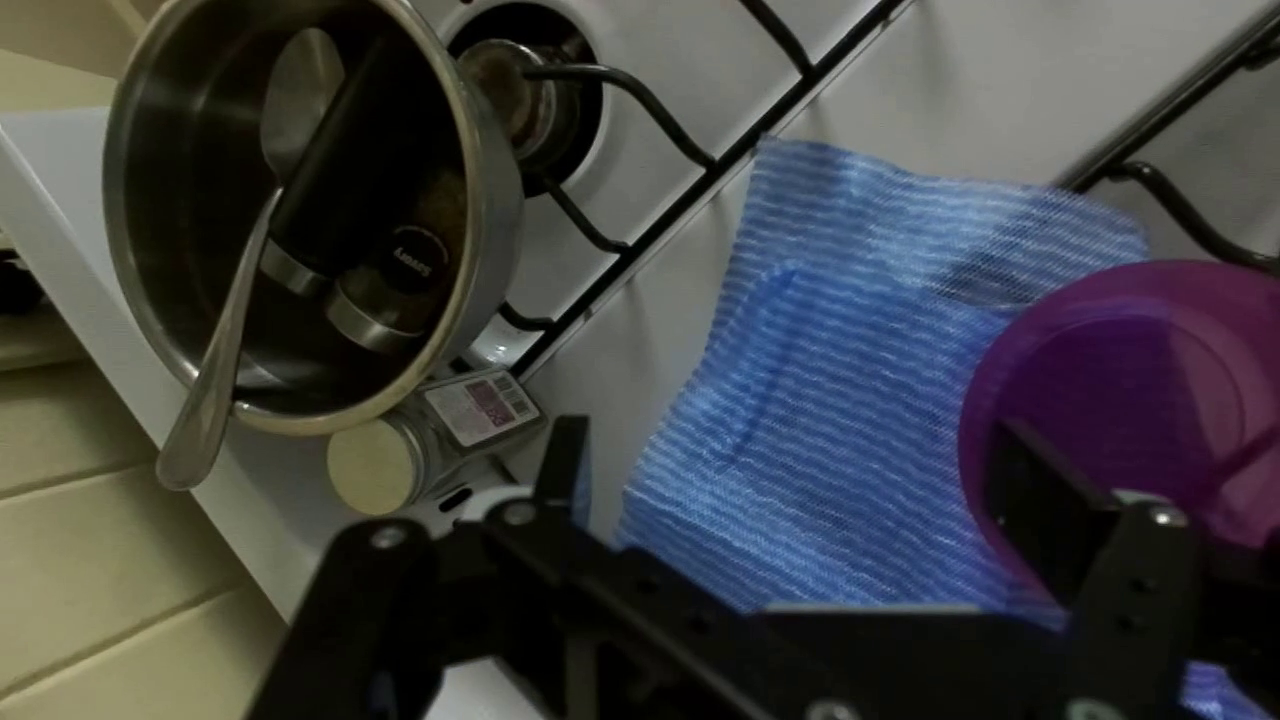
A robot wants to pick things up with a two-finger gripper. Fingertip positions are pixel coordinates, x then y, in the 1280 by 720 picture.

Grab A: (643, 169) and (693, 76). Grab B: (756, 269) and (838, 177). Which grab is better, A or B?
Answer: A

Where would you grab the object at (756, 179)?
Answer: [[648, 158], [684, 85]]

